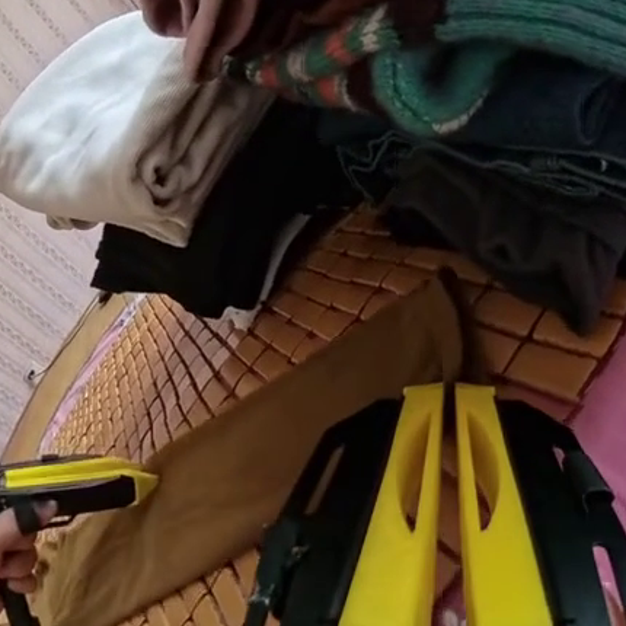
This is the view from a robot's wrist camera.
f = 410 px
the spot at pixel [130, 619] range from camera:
31.3 centimeters
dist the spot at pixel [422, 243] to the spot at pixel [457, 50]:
15.9 centimeters
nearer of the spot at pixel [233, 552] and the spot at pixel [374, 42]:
the spot at pixel [374, 42]
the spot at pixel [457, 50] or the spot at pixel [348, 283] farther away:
the spot at pixel [348, 283]
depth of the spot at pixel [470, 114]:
16.1 centimeters
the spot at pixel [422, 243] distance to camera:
29.4 centimeters
